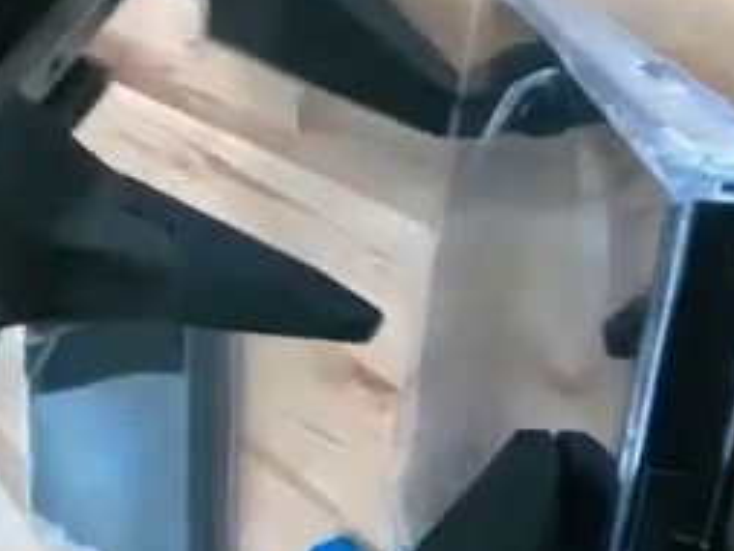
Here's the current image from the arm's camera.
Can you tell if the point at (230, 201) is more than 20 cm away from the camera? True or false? True.
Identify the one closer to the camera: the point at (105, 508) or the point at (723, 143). The point at (723, 143).
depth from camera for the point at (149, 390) 33.1 cm.
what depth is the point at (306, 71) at 22.6 cm.
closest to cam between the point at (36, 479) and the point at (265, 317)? The point at (265, 317).
